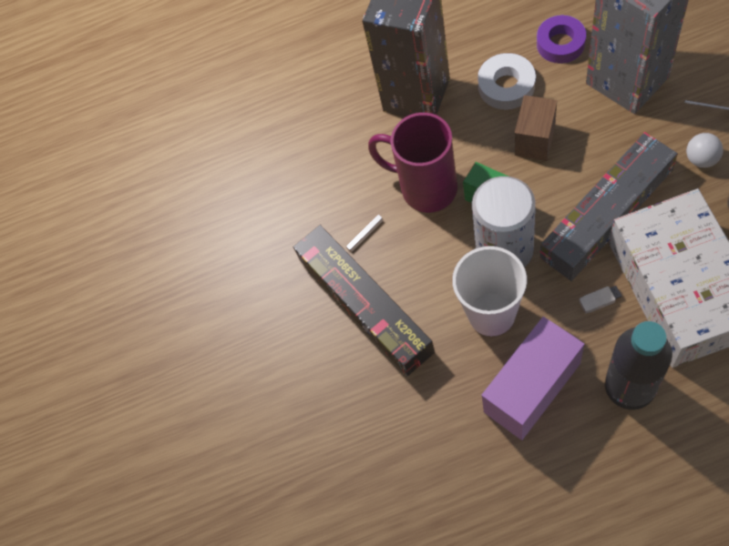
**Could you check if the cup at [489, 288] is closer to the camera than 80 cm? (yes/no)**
no

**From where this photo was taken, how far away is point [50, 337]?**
approx. 114.4 cm

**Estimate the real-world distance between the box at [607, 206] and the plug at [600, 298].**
approx. 10.6 cm

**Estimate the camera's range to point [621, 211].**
approx. 105.5 cm

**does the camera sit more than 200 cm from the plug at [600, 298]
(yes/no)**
no

